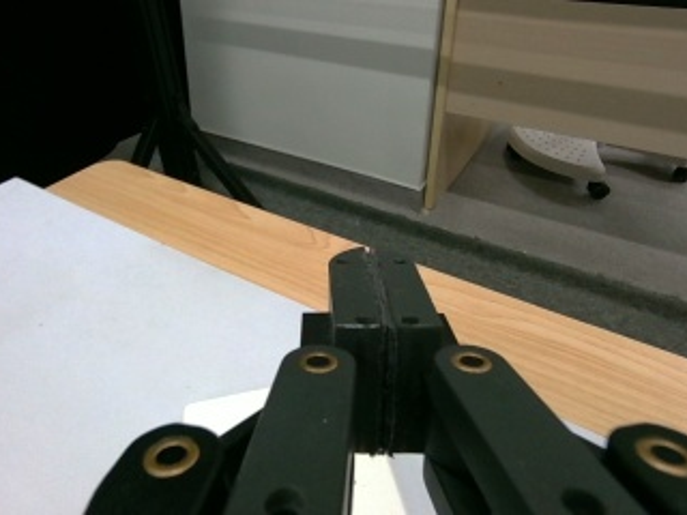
Operator: Depth ordering question: point (462, 174) in front of point (499, 230) relative to the camera?
Robot: nope
Operator: Give me the range from the camera to point (529, 95).
Robot: 1.16 m
Operator: Please determine how far apart point (213, 119) and point (610, 65) are.
Robot: 1.29 m
